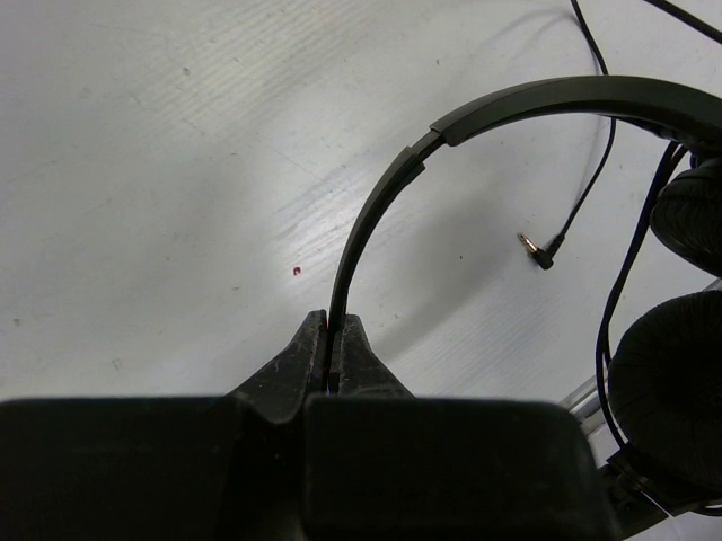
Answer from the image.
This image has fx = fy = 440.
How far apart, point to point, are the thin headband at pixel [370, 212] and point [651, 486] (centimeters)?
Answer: 13.8cm
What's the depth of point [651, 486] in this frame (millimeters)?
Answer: 152mm
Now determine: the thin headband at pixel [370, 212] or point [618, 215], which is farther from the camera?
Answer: point [618, 215]
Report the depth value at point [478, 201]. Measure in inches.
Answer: 9.7in
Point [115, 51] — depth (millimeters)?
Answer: 178mm
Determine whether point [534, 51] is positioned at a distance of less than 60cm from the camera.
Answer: yep
